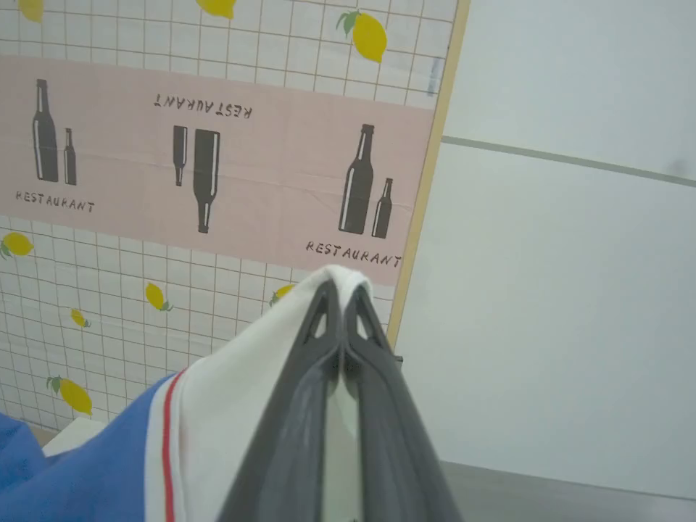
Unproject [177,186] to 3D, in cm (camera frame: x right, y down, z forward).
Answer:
(-31.6, -13.8, 64.3)

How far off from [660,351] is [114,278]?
4.072ft

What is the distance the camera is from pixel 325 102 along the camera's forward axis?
1.939ft

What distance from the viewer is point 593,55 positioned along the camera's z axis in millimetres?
705

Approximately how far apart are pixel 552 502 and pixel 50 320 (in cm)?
135.5

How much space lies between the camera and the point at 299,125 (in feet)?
1.977

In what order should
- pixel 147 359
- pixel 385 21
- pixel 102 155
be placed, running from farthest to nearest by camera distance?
pixel 147 359 → pixel 102 155 → pixel 385 21

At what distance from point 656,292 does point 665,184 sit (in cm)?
24.2

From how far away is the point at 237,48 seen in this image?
1.883ft

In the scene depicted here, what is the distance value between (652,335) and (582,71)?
24.33 inches

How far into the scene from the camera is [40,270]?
71.0 cm

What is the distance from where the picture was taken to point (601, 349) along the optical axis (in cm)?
86.6

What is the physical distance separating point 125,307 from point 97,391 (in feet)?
0.807

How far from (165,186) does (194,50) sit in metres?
0.241

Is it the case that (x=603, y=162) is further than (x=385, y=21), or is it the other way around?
(x=603, y=162)

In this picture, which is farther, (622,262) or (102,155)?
(622,262)

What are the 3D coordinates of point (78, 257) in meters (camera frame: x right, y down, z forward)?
(-0.553, -0.007, 0.696)

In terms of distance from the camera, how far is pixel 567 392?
0.901m

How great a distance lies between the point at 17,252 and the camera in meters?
0.703

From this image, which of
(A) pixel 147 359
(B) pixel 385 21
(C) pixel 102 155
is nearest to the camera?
(B) pixel 385 21

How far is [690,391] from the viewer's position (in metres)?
0.878

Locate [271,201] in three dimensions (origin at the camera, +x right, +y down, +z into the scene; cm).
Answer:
(-13.8, -10.9, 64.0)

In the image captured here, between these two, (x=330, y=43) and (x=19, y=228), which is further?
(x=19, y=228)
